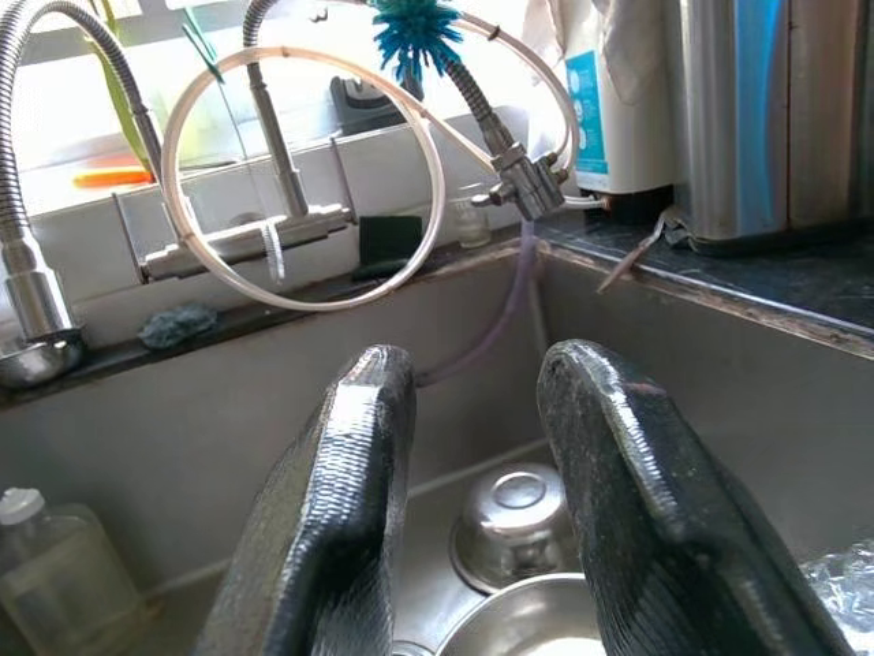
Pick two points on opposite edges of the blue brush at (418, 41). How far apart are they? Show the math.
Physical size ≈ 5.1 cm
Edges: (377, 41), (459, 41)
Size in the image = 459 - 377 = 82 px
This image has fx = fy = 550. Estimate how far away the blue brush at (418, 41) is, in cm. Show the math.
Distance from the camera = focal length * physical size / size in the image = 550 * 5.1 / 82 = 34.2 cm
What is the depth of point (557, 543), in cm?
45.1
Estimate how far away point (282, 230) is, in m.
0.480
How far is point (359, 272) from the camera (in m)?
0.526
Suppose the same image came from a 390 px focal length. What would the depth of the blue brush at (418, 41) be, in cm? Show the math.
Distance from the camera = focal length * physical size / size in the image = 390 * 5.1 / 82 = 24.3 cm
